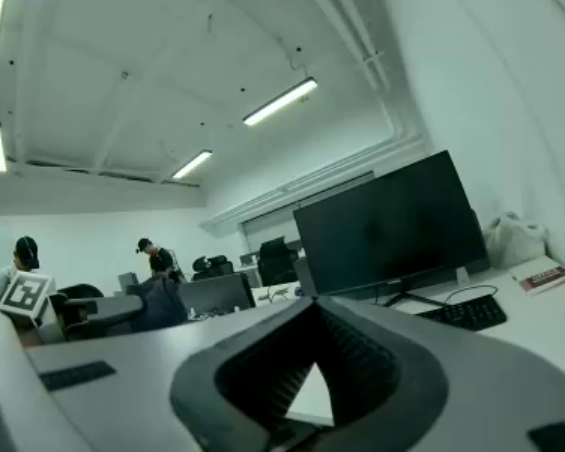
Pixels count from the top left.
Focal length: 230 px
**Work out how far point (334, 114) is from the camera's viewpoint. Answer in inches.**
I'd estimate 142.5 inches.

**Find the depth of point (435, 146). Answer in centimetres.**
Depth: 263.2 centimetres.

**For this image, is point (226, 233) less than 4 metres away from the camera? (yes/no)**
No

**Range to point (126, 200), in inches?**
The depth is 175.3 inches.

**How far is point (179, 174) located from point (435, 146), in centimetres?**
~441.6 centimetres

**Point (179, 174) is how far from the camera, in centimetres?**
Its depth is about 417.2 centimetres.

